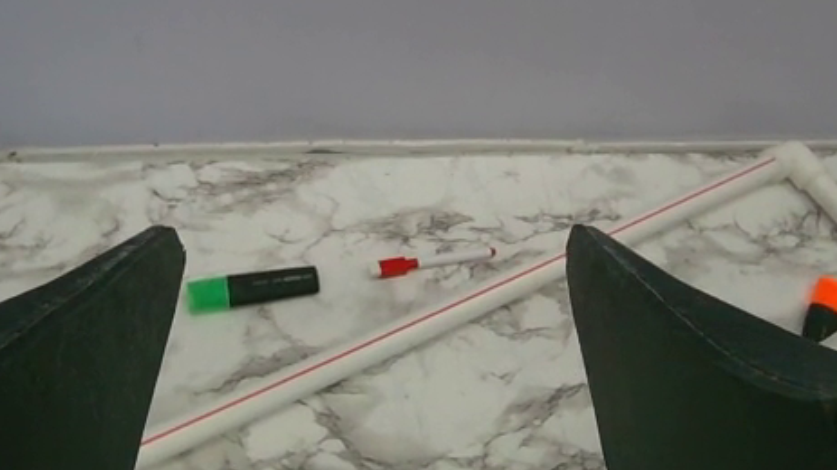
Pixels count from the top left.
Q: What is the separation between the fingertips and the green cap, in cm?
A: 44.8cm
